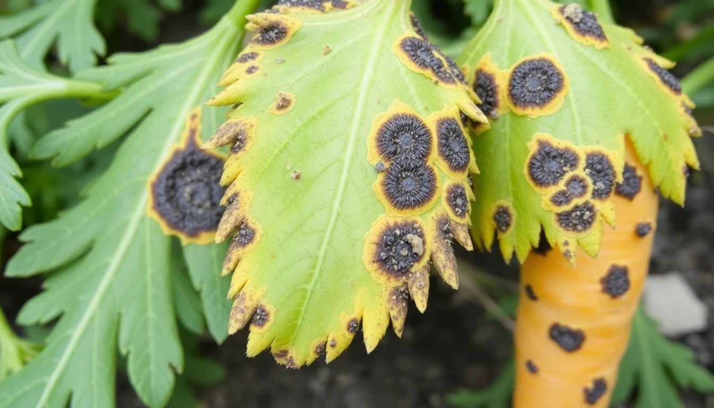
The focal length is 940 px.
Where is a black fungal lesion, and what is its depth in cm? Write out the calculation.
Pixel: (188, 188)
Edge pixels: (186, 238), (194, 113)
Size in the image = √((194 − 186)² + (238 − 113)²) = 125 px
True size ≈ 2.8 cm
Depth = focal length × true size / size in the image = 940 × 2.8 / 125 = 21.1 cm
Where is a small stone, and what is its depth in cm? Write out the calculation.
Pixel: (674, 305)
Edge pixels: (647, 277), (698, 331)
Size in the image = √((698 − 647)² + (331 − 277)²) = 74 px
True size ≈ 2.3 cm
Depth = focal length × true size / size in the image = 940 × 2.3 / 74 = 29.2 cm
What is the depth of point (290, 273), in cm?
17.3
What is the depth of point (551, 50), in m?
0.187
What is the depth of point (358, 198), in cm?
17.3
